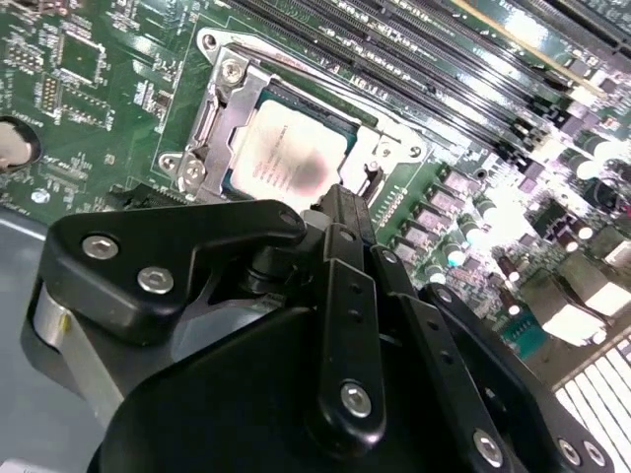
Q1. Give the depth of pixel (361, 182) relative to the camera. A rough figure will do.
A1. 17 cm.

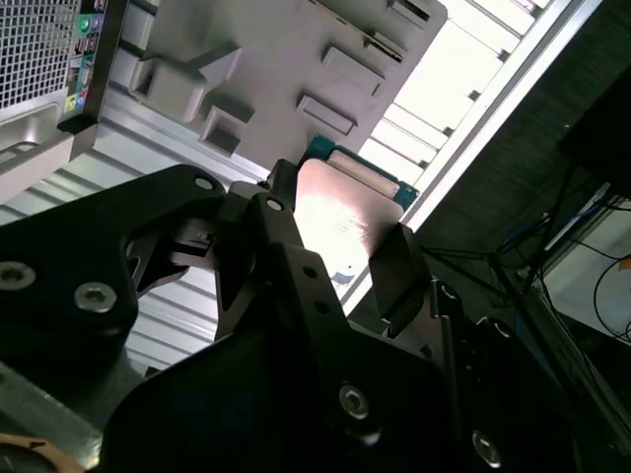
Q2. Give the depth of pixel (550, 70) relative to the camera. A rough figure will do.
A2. 111 cm.

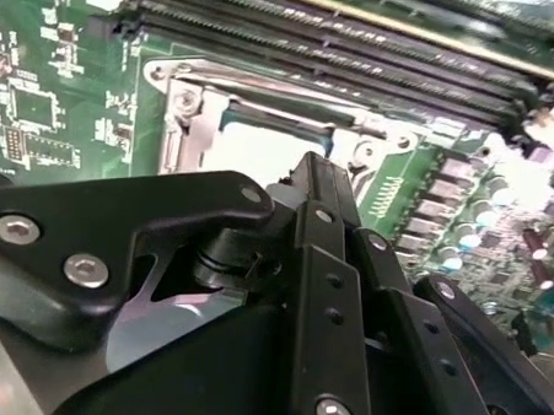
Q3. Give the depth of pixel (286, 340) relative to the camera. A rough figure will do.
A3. 8 cm.

